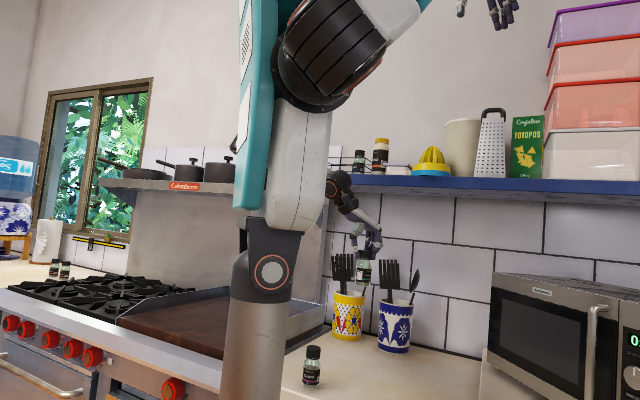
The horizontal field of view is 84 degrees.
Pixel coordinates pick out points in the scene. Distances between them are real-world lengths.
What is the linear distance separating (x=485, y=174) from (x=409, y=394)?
67.8 cm

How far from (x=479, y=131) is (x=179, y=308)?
1.282 m

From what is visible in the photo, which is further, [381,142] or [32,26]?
[32,26]

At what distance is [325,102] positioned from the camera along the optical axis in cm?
48.9

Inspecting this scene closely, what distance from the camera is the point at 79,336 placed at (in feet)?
3.818

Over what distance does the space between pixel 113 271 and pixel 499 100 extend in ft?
7.417

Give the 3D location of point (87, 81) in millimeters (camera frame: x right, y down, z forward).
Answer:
(-1649, -841, 2523)

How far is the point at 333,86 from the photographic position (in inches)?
16.34

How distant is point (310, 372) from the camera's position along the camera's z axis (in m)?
0.918

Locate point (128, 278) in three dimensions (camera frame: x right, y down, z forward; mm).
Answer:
(-1073, 440, 1993)

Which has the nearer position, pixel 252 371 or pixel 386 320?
pixel 252 371

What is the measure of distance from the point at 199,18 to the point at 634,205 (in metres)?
2.240

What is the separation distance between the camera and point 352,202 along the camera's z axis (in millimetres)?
1002

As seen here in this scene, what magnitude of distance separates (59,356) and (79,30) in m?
2.412

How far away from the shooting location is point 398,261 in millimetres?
1430

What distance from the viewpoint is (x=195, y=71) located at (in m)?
2.061

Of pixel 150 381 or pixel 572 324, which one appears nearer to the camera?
pixel 572 324

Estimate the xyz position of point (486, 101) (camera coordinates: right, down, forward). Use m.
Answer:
(0.636, -0.376, 1.359)

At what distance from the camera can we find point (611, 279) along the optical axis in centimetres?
113.3

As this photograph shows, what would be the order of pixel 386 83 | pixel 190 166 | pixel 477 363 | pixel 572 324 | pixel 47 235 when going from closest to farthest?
pixel 572 324
pixel 477 363
pixel 386 83
pixel 190 166
pixel 47 235

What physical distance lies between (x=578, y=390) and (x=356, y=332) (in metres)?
0.709

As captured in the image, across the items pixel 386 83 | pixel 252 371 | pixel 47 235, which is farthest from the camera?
pixel 47 235

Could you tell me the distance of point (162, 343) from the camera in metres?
1.071
